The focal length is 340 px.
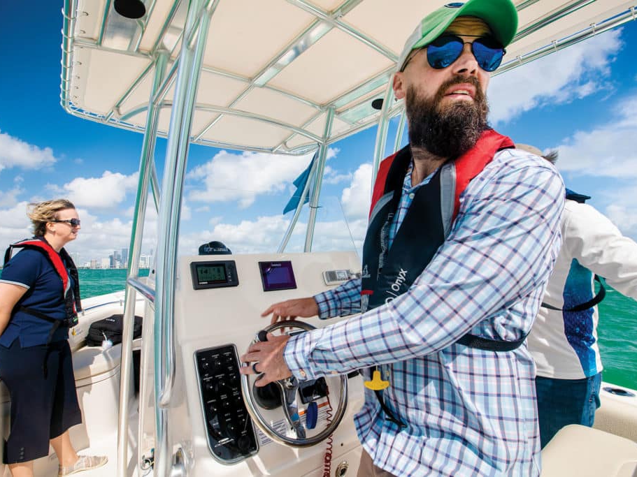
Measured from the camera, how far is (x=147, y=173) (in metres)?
1.53

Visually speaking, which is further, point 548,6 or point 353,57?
point 353,57

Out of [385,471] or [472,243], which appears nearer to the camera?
[472,243]

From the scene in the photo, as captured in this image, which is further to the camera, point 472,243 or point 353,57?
point 353,57

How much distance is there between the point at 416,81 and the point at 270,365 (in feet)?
2.84

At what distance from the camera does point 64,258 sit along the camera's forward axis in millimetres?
2505

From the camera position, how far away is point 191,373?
121cm

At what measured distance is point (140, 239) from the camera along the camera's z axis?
5.29ft

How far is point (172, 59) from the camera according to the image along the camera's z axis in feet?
6.42

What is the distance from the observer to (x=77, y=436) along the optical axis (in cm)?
251

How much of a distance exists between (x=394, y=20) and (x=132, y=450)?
311 cm

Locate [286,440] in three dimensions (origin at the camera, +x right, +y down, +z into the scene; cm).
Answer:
(-11, 67, 112)

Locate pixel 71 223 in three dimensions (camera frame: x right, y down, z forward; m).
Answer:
(-1.83, -0.11, 2.43)

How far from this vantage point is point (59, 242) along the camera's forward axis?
7.83ft

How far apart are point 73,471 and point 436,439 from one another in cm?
270

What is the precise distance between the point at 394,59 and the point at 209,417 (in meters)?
2.20

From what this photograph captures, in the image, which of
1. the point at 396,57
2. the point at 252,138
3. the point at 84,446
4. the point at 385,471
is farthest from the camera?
the point at 252,138

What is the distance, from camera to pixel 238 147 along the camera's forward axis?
11.4ft

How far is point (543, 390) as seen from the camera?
1501mm

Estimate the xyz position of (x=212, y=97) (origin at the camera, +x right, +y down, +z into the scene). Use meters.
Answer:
(-0.84, -1.12, 2.64)

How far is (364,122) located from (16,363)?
10.1 feet

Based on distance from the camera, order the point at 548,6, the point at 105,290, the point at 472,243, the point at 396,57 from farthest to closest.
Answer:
the point at 105,290 > the point at 396,57 > the point at 548,6 > the point at 472,243

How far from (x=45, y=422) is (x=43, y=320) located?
614 mm
